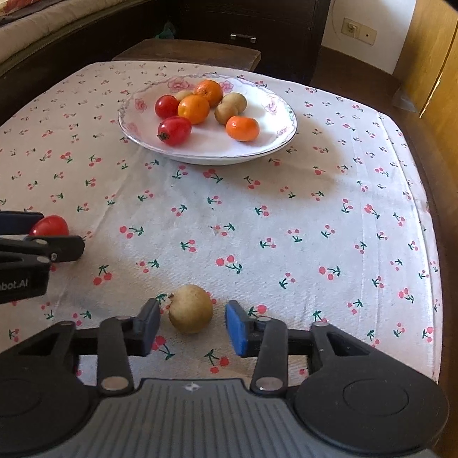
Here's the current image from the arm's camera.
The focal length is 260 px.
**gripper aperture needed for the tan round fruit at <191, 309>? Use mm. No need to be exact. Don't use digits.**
twenty-five millimetres

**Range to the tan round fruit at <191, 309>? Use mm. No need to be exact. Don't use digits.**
one hundred thirty-five millimetres

